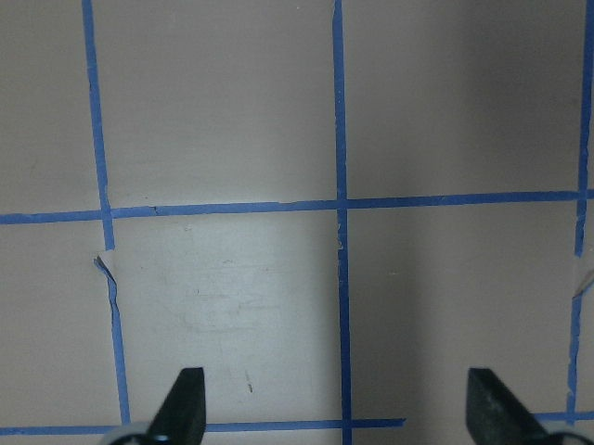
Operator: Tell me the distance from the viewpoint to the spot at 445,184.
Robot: 43.3 centimetres
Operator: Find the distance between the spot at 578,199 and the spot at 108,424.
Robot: 55.1 centimetres
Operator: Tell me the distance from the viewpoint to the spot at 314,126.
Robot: 42.7 centimetres
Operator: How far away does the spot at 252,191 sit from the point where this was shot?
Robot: 43.6 centimetres
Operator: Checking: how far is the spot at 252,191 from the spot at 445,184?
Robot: 19.4 centimetres
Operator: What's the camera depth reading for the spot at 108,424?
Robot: 47.2 centimetres
